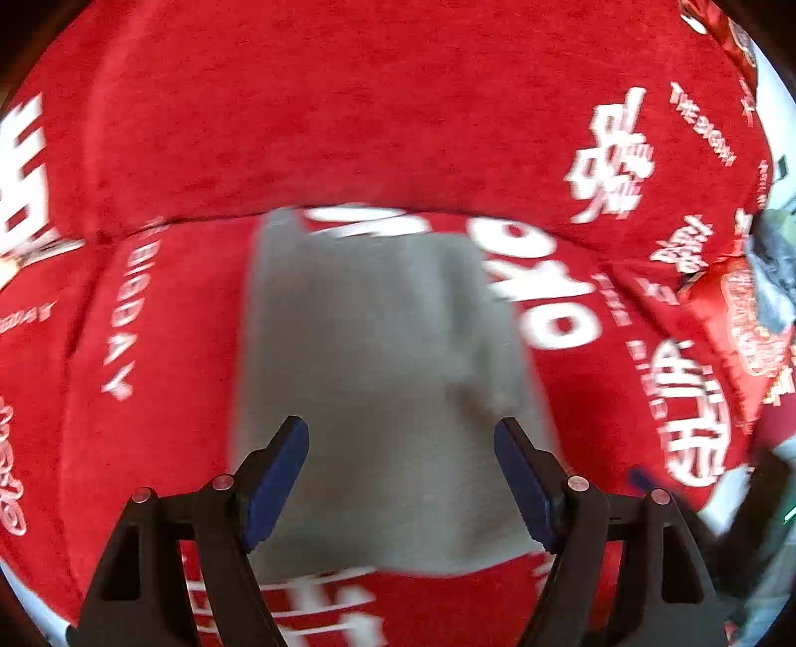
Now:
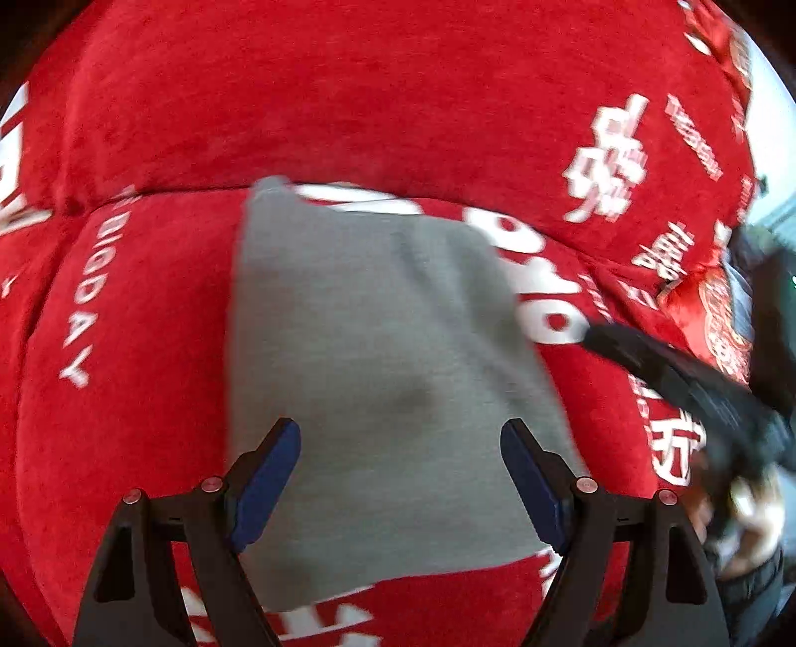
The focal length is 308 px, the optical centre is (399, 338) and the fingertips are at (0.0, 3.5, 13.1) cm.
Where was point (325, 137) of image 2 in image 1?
[326, 165]
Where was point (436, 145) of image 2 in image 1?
[432, 163]
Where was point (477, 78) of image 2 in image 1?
[464, 93]
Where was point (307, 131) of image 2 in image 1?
[309, 161]
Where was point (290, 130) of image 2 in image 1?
[293, 161]
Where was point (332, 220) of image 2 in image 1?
[335, 245]
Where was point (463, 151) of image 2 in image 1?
[460, 165]
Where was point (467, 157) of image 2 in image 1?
[465, 170]
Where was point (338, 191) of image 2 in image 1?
[348, 211]
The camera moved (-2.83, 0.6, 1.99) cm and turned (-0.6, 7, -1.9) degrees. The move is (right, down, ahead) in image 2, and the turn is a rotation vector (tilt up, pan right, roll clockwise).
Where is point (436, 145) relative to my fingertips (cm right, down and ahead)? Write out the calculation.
Same point in image 1: (432, 163)
Lens distortion: noticeable, but triangulation still works here
With the camera's turn undone = (432, 163) rotated by (0.6, -7, 1.9) degrees = (400, 160)
Parallax in x = 400 - 436 = -36 px
Pixels from centre = 400 - 399 = 1 px
Depth = (focal length × move right - pixels from centre × move ahead) / parallax = (308 × (-2.83) - 1 × 1.99) / (-36) = (-871.64 - 1.99) / (-36) = -873.63 / (-36) = 24.3 cm
Right of the camera ≈ 3.4 cm
Down from the camera ≈ -17.8 cm
Offset = (right, down, depth) - fingertips = (3.4, -17.8, 24.3) - (0.0, 3.5, 13.1) = (3.4, -21.3, 11.2) cm
If I closed now, would that point be between the fingertips? no
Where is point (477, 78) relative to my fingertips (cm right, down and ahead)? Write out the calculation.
Same point in image 1: (464, 93)
Lens distortion: too large to triangulate
Depth by eye ≈ 18.6 cm
Right of the camera ≈ 6.7 cm
Down from the camera ≈ -22.1 cm
Offset = (right, down, depth) - fingertips = (6.7, -22.1, 18.6) - (0.0, 3.5, 13.1) = (6.7, -25.6, 5.5) cm
If I closed now, would that point be between the fingertips? no
